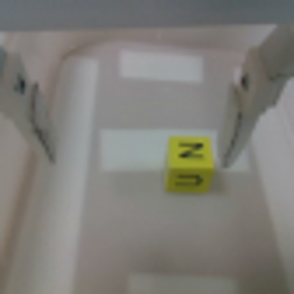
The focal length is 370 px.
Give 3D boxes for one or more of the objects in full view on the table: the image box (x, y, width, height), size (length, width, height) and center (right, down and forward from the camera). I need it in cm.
yellow letter cube: [164, 136, 50, 56]; [3.7, 3.4, 3.8]; [3.3, 1.7, 30.9] cm

